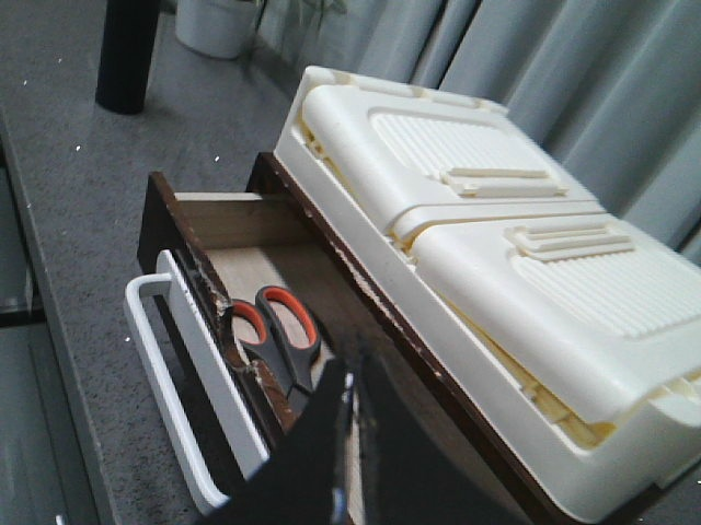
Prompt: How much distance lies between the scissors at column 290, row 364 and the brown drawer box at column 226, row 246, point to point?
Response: About 13 centimetres apart.

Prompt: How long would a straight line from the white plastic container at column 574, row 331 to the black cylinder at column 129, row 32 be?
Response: Just about 70 centimetres.

